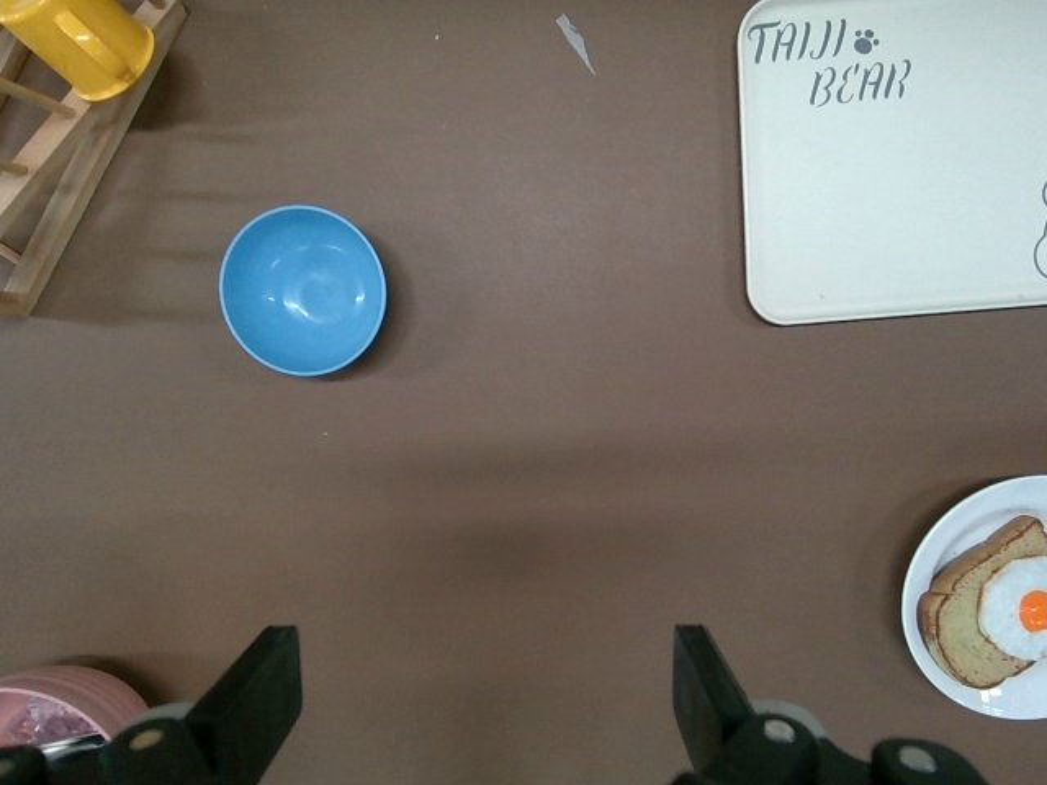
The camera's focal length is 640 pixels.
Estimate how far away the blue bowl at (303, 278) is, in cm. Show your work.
Actual size ~ 13.7 cm
Edges: (302, 205), (302, 375)
Apparent size = 375 - 205 = 170 px
Depth = focal length * actual size / apparent size = 640 * 13.7 / 170 = 51.6 cm
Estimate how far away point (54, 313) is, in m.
0.562
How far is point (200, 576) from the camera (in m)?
0.590
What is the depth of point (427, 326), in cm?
55.5
